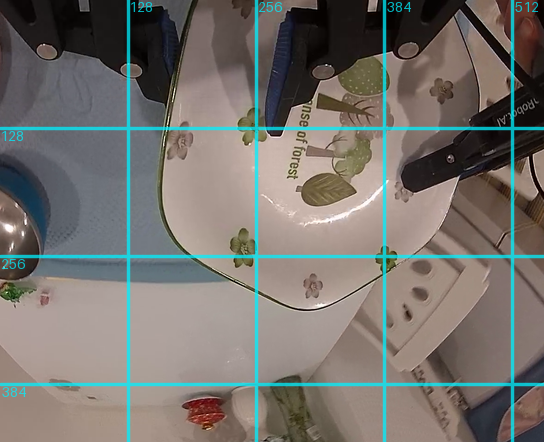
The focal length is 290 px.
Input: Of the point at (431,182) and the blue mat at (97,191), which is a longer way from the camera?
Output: blue mat at (97,191)
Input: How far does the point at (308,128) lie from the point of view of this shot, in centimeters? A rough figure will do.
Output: 14
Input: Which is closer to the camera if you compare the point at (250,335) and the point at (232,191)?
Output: point at (232,191)
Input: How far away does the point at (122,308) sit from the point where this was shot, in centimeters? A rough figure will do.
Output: 35
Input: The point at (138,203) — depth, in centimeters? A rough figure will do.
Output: 26
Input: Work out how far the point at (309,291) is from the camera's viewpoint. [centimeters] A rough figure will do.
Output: 16
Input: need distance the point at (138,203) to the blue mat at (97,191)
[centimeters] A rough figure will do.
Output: 4
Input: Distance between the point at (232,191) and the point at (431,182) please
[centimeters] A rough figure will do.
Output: 11
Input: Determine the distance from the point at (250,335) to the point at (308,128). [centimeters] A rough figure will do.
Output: 44
